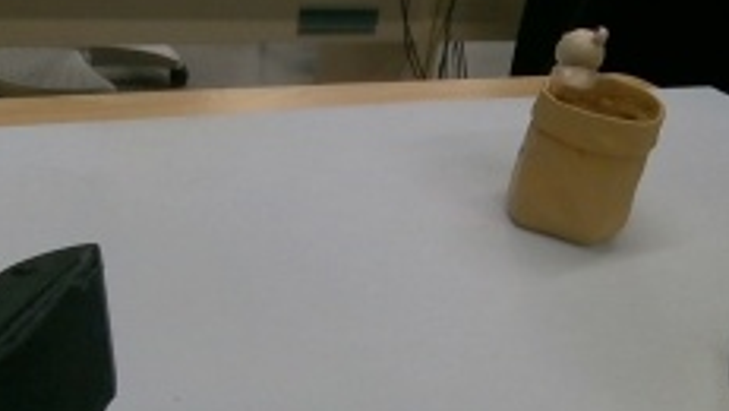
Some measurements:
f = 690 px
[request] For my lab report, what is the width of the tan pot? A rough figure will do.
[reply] 0.06 meters
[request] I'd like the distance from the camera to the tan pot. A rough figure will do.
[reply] 0.34 meters
